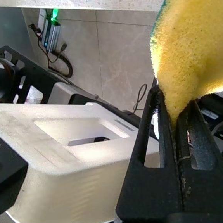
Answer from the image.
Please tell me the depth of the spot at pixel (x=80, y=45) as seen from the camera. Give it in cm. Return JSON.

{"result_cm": 167.2}

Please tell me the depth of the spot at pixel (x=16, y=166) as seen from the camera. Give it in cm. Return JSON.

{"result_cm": 21.6}

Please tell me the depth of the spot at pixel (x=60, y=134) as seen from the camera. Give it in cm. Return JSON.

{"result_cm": 34.9}

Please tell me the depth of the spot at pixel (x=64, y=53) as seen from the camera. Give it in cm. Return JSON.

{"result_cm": 180.1}

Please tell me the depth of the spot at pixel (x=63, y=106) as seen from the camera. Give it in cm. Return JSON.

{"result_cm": 38.4}

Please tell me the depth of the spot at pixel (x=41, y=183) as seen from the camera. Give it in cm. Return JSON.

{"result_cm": 21.7}

